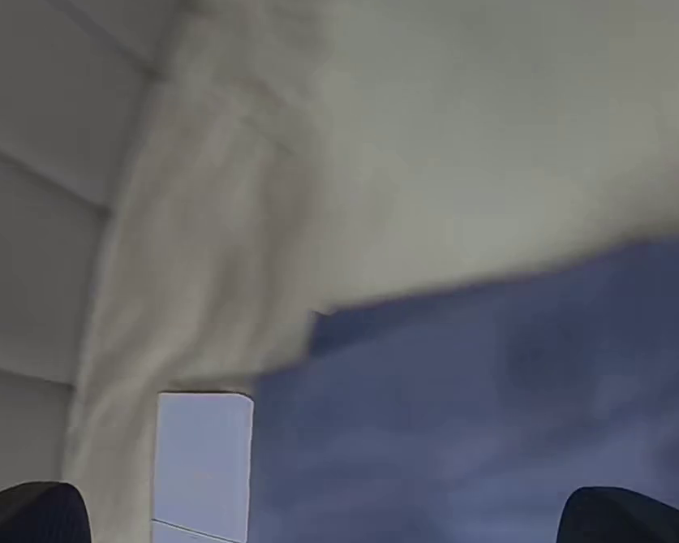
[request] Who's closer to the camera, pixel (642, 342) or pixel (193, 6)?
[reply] pixel (642, 342)
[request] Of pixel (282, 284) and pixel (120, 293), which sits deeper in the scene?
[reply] pixel (120, 293)
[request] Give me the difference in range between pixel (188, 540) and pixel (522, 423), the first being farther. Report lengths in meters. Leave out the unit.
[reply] 0.067
